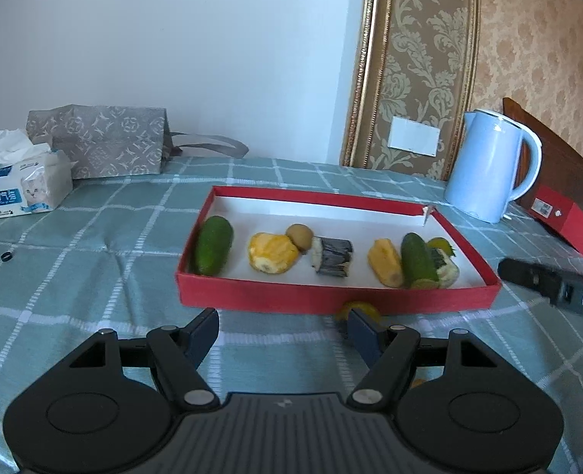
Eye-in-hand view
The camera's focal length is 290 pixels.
Work out how far the spot at pixel [181, 52] is from the camera's viewpoint. [cm] Tell me briefly. Answer: Around 59.2 centimeters.
Compare the grey paper bag seen at [103, 140] with the light blue kettle seen at [490, 169]: which one is closer to the camera? Answer in a sentence. Answer: Pretty sure it's the grey paper bag.
Compared with the red box seen at [325, 296], is the spot at pixel [518, 137] closer to the camera? Answer: No
How far is the spot at pixel [204, 63] from me, looking through this camera, in cm? Answer in a sentence. Answer: That's 62.3 centimeters.
please estimate depth for the spot at pixel [238, 272]
[cm] Tell me briefly. Answer: Close to 25.7 centimeters.
